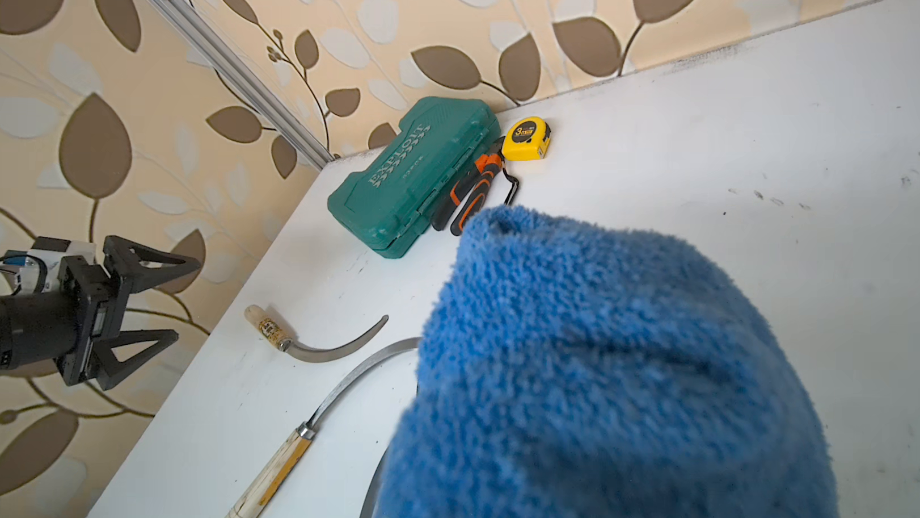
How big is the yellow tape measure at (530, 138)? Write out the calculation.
True span: about 5.8 cm
Edge pixels: (505, 138), (549, 138)
Span in the image = 549 - 505 = 44 px
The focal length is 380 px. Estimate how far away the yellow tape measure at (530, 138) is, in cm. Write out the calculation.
Distance from the camera = focal length * true span / span in the image = 380 * 5.8 / 44 = 50.1 cm
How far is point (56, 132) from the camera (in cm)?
58.0
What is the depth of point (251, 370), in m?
0.536
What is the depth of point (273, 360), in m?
0.523
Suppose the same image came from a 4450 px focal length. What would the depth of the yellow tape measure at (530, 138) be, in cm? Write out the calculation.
Distance from the camera = focal length * true span / span in the image = 4450 * 5.8 / 44 = 586.6 cm
